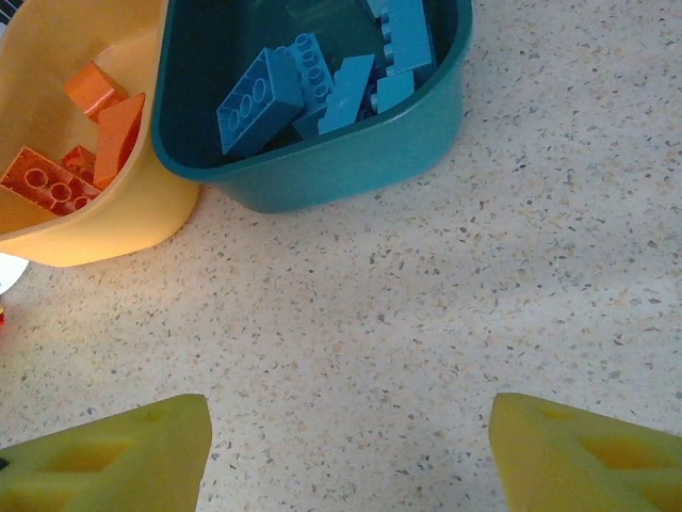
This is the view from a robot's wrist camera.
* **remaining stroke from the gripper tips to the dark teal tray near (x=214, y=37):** 10.0in
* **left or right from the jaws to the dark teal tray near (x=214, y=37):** left
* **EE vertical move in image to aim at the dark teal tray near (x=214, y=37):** up
